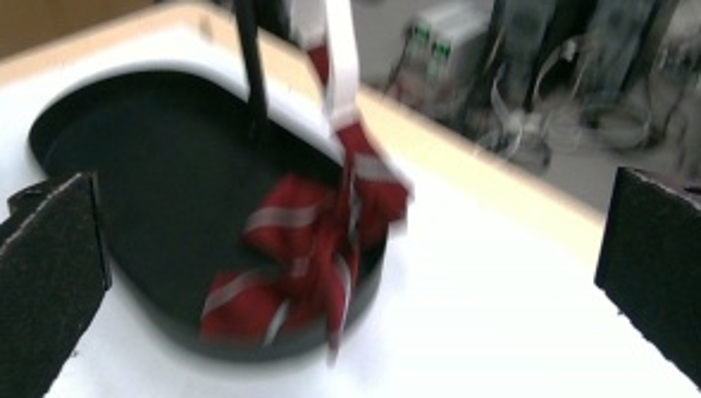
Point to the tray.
column 151, row 179
